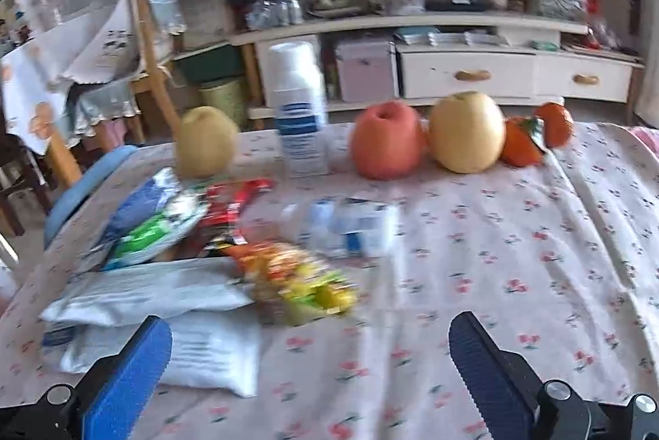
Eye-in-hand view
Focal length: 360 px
the depth at the white bottle at pixel (296, 79)?
Options: 179 millimetres | 105 millimetres | 305 millimetres | 61 millimetres
305 millimetres
how wide would u say the white bottle at pixel (296, 79) is
Options: 50 millimetres | 89 millimetres
50 millimetres
